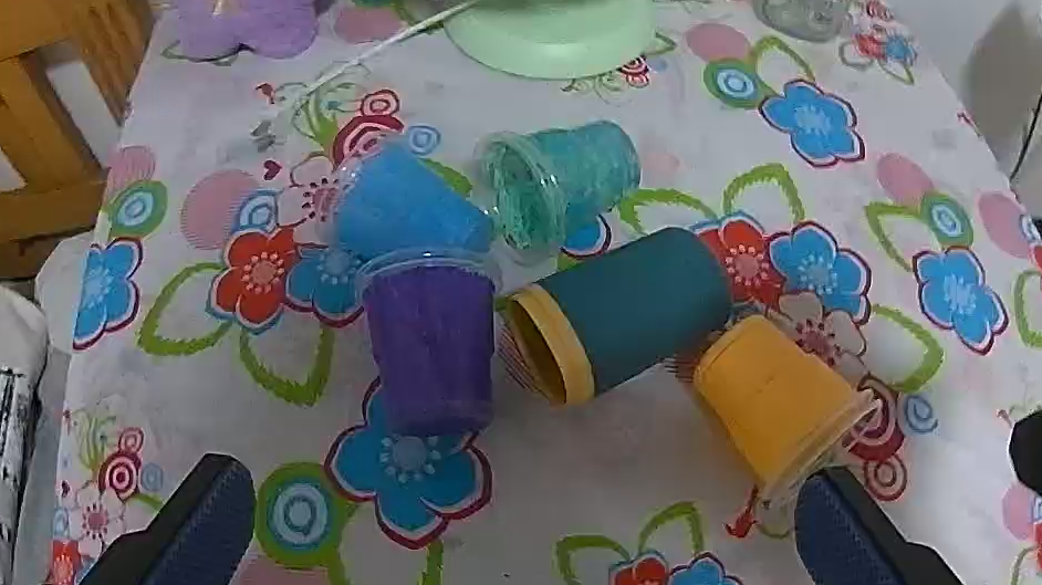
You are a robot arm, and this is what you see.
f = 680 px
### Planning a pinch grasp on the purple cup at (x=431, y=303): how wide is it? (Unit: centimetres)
6.1 centimetres

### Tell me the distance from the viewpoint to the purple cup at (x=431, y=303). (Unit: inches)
12.5 inches

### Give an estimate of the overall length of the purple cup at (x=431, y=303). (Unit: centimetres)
8.8 centimetres

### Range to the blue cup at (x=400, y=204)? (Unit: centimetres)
35.8 centimetres

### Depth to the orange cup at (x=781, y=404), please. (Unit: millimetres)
300 millimetres

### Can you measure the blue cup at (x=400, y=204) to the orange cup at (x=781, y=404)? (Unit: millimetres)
219 millimetres

